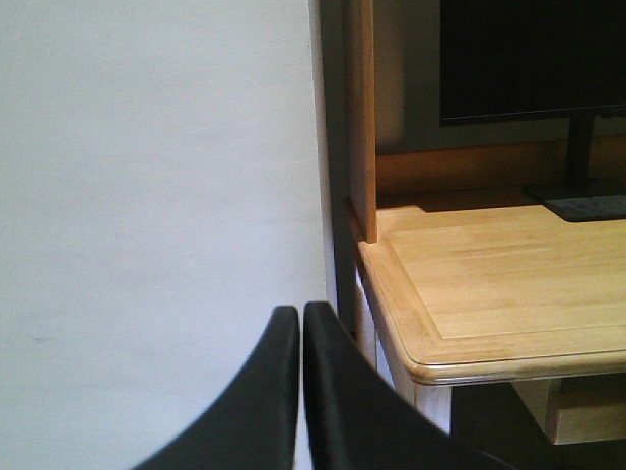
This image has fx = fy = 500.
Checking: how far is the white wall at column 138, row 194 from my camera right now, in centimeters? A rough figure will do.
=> 73
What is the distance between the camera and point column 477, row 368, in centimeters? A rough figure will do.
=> 47
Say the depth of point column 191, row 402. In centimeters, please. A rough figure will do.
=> 86
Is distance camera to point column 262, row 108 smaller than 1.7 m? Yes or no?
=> yes
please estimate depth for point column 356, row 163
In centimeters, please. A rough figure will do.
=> 80
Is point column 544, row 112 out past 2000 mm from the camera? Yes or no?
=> no
